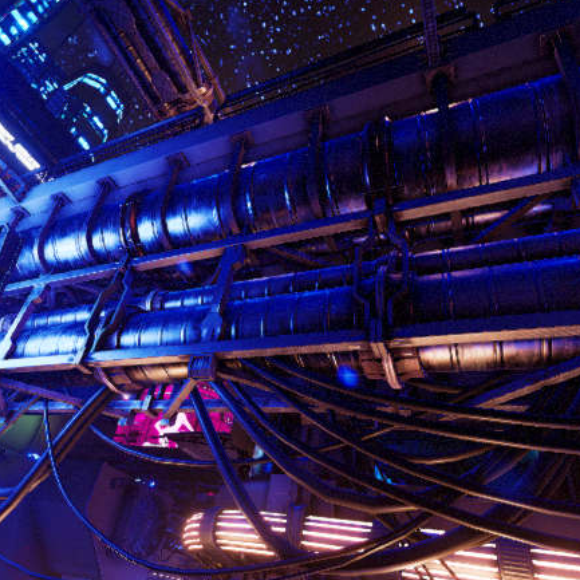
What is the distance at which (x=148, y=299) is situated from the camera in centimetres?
889

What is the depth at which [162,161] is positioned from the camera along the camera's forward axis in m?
8.93

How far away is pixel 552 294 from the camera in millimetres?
5127

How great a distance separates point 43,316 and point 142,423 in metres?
53.4

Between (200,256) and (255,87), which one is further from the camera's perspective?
(255,87)

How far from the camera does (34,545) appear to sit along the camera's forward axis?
2495 centimetres

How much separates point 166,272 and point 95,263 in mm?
1496

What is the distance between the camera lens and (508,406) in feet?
20.0

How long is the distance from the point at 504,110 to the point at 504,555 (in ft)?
20.7

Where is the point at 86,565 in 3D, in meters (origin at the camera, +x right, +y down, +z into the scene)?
(-12.35, 16.70, 24.05)

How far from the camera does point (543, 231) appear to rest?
28.4 ft

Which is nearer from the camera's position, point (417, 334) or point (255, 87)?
point (417, 334)

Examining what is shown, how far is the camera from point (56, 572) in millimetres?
25176

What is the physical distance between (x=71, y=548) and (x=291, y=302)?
2724 centimetres

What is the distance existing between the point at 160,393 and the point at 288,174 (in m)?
4.99

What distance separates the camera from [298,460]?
28.2ft

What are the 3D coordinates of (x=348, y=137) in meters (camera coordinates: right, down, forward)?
(0.93, -2.48, 7.30)

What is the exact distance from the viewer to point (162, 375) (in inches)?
286

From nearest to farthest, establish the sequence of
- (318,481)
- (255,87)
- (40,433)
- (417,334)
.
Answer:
(417,334)
(318,481)
(255,87)
(40,433)

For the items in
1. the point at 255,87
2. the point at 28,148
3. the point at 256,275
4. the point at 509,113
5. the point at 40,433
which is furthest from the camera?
the point at 28,148

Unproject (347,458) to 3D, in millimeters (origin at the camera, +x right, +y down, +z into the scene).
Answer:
(783, 2377, 5969)

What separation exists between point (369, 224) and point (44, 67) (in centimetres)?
9372
